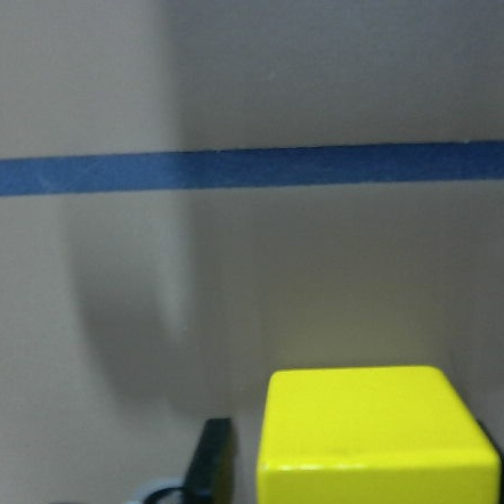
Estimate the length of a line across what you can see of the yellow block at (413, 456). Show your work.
Real span ≈ 5.0 cm
Edge pixels: (259, 456), (498, 456)
Span in the image = 498 − 259 = 239 px
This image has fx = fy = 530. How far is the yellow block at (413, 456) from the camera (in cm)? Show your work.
Depth = focal length × real span ÷ span in the image = 530 × 5.0 ÷ 239 = 11.1 cm
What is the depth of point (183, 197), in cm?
15.0
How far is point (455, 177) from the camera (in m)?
0.15
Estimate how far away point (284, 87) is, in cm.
14.3
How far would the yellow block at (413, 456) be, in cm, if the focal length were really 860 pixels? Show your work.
Depth = focal length × real span ÷ span in the image = 860 × 5.0 ÷ 239 = 18.0 cm
